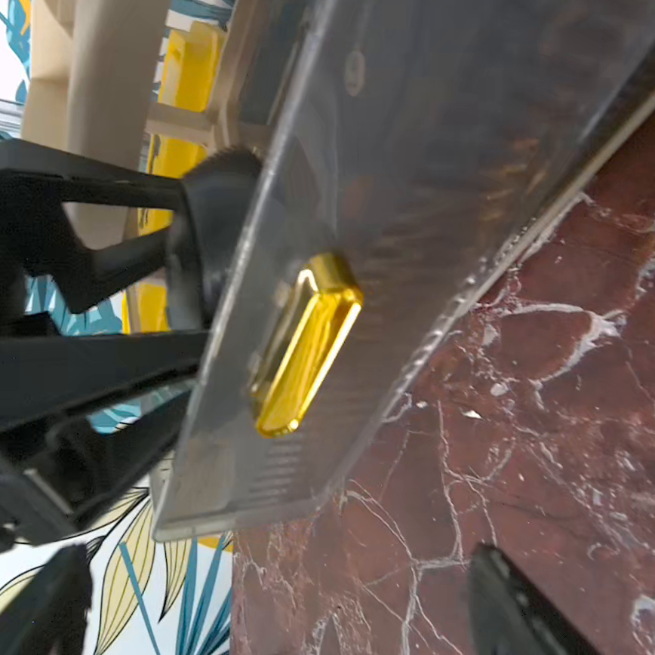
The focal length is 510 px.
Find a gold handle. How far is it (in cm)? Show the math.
Position in the image: (304, 347)
Opposite edges: (274, 332), (333, 361)
Size in pixels = sqrt((333 - 274)^2 + (361 - 332)^2) = 66 px
Real size: about 1.4 cm
Depth = focal length * real size / size in pixels = 510 * 1.4 / 66 = 10.8 cm
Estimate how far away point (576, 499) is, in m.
0.259
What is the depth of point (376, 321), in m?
0.126
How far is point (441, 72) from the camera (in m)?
0.088
